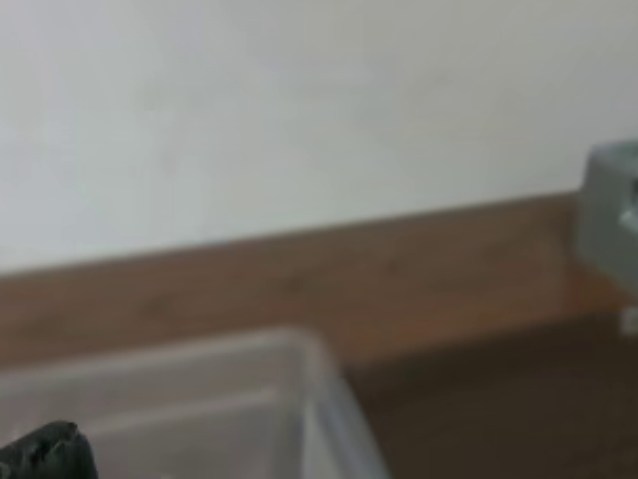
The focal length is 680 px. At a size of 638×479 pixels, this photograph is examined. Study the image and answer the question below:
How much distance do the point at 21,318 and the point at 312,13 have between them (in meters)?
0.34

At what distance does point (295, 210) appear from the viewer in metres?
0.67

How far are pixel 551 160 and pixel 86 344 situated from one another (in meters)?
0.51

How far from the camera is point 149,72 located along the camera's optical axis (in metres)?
0.58

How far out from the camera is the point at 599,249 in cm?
58.5

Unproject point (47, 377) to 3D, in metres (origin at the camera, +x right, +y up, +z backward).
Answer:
(-0.118, -0.061, -0.317)

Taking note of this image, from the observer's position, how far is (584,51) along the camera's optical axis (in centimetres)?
69.6

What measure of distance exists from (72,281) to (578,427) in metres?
0.42

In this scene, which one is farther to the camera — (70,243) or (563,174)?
(563,174)

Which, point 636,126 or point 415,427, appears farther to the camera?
point 636,126

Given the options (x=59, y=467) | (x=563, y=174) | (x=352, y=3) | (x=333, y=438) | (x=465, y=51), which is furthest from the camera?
(x=563, y=174)

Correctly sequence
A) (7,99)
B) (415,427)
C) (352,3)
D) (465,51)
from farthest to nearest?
(465,51) → (352,3) → (7,99) → (415,427)

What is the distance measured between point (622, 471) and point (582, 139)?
0.46 meters

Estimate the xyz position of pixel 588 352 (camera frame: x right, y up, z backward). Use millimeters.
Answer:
(196, -82, -475)

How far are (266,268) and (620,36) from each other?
1.493 ft

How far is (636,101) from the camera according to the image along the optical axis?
2.432 ft

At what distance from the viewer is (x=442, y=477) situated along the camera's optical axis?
0.38 metres

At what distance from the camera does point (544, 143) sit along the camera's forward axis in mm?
727

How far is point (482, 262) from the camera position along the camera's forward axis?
2.014 feet

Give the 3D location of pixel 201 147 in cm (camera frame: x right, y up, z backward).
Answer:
(-10.2, 8.2, -62.0)

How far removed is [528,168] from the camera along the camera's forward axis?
0.73m

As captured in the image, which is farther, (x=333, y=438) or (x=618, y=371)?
(x=618, y=371)

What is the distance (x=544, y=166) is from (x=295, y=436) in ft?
1.66
